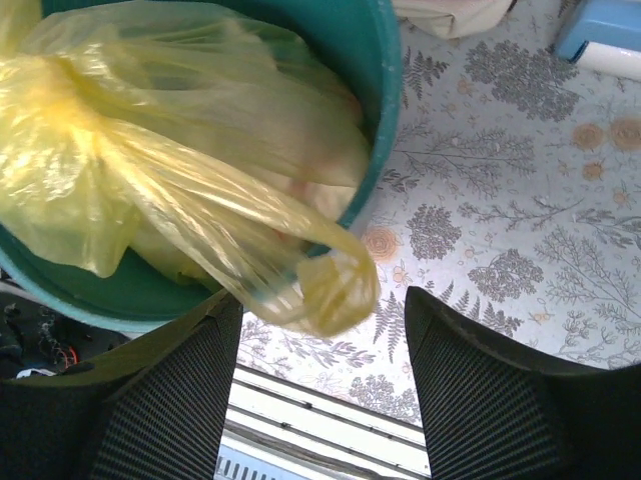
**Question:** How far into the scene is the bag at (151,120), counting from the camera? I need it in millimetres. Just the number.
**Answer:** 171

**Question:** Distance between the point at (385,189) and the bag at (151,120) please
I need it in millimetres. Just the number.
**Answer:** 310

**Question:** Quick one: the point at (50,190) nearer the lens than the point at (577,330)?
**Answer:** Yep

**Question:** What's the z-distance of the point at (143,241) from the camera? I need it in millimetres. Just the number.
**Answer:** 248

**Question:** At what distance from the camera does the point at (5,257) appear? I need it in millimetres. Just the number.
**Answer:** 197

